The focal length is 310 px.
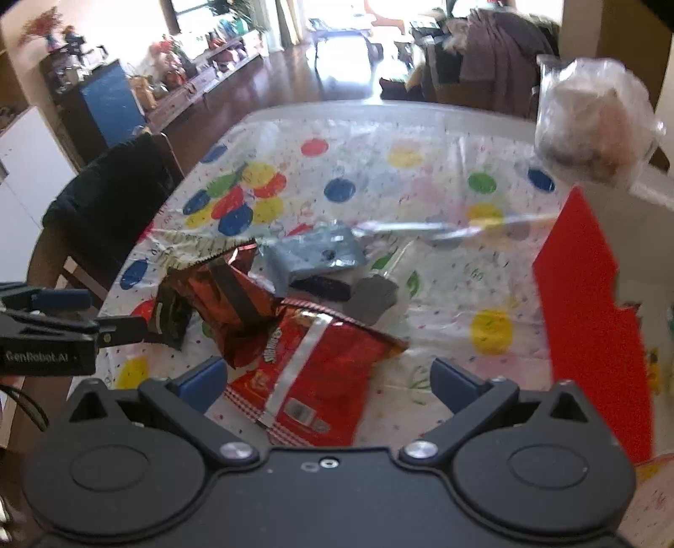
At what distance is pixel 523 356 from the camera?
0.726 feet

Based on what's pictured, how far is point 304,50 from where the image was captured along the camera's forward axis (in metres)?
3.450

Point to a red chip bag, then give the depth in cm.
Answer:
(312, 380), 20.6 cm

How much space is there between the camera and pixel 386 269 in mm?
285

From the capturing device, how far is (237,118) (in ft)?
7.497

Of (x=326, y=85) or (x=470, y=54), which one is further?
(x=326, y=85)

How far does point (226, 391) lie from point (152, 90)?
2671 mm

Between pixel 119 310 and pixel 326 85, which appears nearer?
pixel 119 310

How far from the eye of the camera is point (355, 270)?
0.911ft

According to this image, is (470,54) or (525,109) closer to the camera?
(470,54)

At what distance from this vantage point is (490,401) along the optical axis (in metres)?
0.072

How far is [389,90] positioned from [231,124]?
1.296m

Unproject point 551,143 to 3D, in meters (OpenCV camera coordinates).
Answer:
(0.323, -0.212, 0.340)

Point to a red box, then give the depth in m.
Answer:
[590, 304], 0.164 m

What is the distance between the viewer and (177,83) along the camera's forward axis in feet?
6.795

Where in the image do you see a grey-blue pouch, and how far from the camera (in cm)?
(316, 255), 26.5 cm

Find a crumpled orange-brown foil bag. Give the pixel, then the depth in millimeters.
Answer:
[228, 308], 227 millimeters

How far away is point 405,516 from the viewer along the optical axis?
0.131 ft

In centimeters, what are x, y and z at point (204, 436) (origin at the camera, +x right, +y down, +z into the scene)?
(-2.8, 3.2, 5.9)

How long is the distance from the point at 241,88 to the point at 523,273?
345.6 cm

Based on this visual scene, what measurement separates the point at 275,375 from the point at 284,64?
160.52 inches
